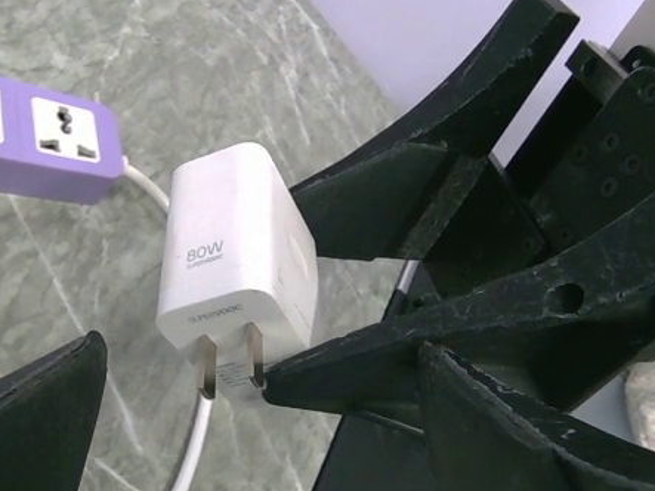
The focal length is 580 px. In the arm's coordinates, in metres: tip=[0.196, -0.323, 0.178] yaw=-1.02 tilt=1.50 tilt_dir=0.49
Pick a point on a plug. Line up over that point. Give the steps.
Plug: at (240, 250)
Going straight down, the gripper lands at: (258, 352)
Error right in the picture ~ -0.018 m
Error up in the picture ~ 0.017 m
Picture right, in the arm's axes = (cos(yaw), sin(yaw)) = (cos(-1.02), sin(-1.02)) = (0.523, -0.852)
Picture up, in the arm's axes = (-sin(yaw), cos(yaw)) = (0.852, 0.523)
Move = error right * picture right + error up * picture up = -0.018 * (0.523, -0.852) + 0.017 * (0.852, 0.523) = (0.005, 0.024) m
Target = tip + move = (0.196, -0.323) + (0.005, 0.024) = (0.201, -0.299) m
Length of the move = sqrt(0.005**2 + 0.024**2) = 0.025 m
Lined up already (within 0.02 m)? 0.025 >= 0.02, so no
